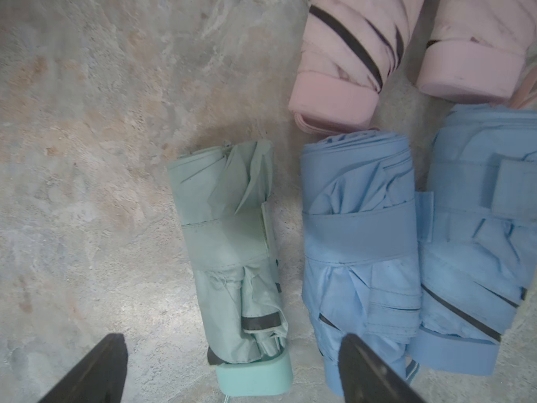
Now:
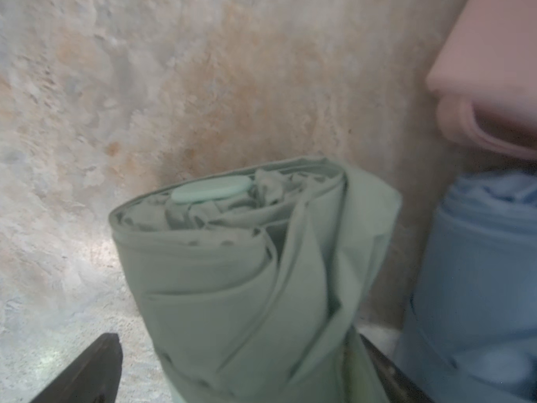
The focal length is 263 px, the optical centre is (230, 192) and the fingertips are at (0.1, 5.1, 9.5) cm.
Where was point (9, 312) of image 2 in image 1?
[103, 237]
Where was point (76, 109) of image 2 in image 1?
[150, 130]
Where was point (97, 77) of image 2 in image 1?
[161, 117]
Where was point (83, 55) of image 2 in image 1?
[155, 108]
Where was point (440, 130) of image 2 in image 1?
[298, 127]
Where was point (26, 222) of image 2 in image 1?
[120, 184]
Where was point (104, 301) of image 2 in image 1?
[154, 226]
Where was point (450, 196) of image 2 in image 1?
[302, 149]
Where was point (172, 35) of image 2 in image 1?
[191, 100]
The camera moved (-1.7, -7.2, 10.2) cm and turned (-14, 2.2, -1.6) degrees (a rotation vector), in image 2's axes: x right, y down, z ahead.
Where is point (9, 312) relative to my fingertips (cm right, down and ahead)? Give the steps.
Match in image 1: (103, 237)
Lens distortion: small
With the camera's turn undone = (103, 237) rotated by (14, -2.2, 1.6) degrees = (91, 169)
Parallax in y = 169 - 312 = -143 px
Pixels from centre = 169 - 192 = -23 px
Depth = (focal length * move down - pixels from centre * move ahead) / parallax = (263 * (-7.2) - (-23) * 10.2) / (-143) = (-1893.6 - (-234.6)) / (-143) = -1659 / (-143) = 11.6 cm
Right of the camera ≈ -9.7 cm
Down from the camera ≈ 4.9 cm
From the fingertips = (right, down, depth) - fingertips = (-9.7, 4.9, 11.6) - (0.1, 5.1, 9.5) = (-9.8, -0.2, 2.1) cm
Is that point where the fingertips would close? no
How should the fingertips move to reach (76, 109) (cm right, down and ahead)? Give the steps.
Match in image 1: (150, 130)
Lens distortion: small
With the camera's turn undone = (150, 130) rotated by (14, -2.2, 1.6) degrees = (133, 52)
Parallax in x = 133 - 76 = 57 px
Pixels from centre = 133 - 230 = -97 px
Depth = (focal length * move right - pixels from centre * move ahead) / parallax = (263 * (-1.7) - (-97) * 10.2) / 57 = (-447.1 - (-989.4)) / 57 = 542.3 / 57 = 9.5 cm
Right of the camera ≈ -5.6 cm
Down from the camera ≈ -2.8 cm
From the fingertips = (right, down, depth) - fingertips = (-5.6, -2.8, 9.5) - (0.1, 5.1, 9.5) = (-5.7, -7.9, 0.0) cm
Is that point where the fingertips would close? no
